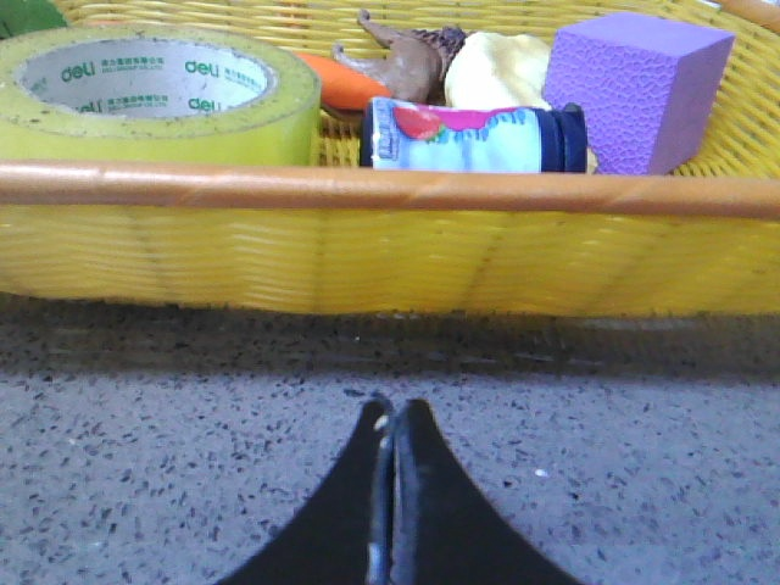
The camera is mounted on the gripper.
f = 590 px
The horizontal direction the carrot near <347, 90> must move in the image to reach the tape near <112, 92> is left.
The sideways direction that takes the gripper toward the purple block near <642, 73> is right.
The purple block near <642, 73> is the target; the vertical direction the yellow basket near <334, 237> needs to travel in the image is up.
The correct sideways move for the gripper to avoid the yellow basket near <334, 237> is to the right.
